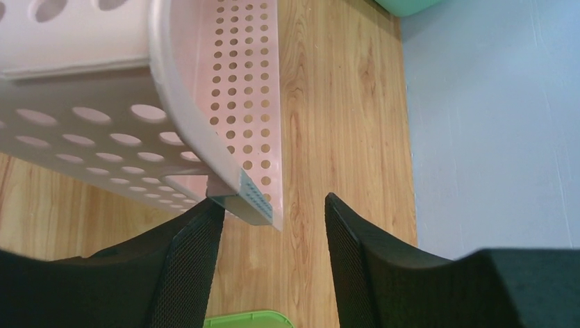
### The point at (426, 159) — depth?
~62.5 centimeters

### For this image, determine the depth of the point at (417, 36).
~67.3 centimeters

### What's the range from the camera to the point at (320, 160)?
~45.2 centimeters

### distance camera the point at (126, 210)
~26.8 centimeters

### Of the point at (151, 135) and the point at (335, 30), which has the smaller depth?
the point at (151, 135)

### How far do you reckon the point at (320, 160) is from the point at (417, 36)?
~43.3 centimeters

